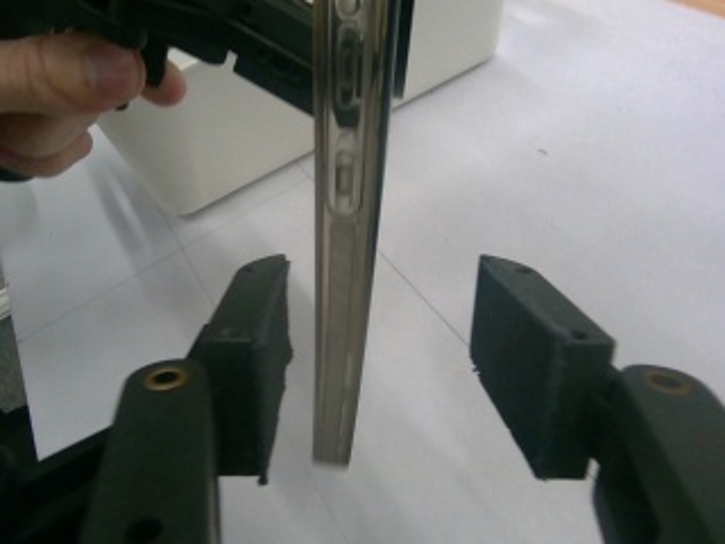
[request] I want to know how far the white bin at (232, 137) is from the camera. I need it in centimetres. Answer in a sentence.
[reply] The white bin at (232, 137) sits 27.9cm from the camera.
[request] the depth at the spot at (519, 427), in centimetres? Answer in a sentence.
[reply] The spot at (519, 427) has a depth from the camera of 8.7cm.
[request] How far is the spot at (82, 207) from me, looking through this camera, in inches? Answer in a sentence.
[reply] The spot at (82, 207) is at a depth of 13.1in.
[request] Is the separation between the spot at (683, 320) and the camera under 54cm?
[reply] Yes.
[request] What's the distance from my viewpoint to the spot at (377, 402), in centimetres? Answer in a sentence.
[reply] Seen from the camera, the spot at (377, 402) lies at a depth of 22.2cm.
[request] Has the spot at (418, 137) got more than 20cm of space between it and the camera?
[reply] Yes.
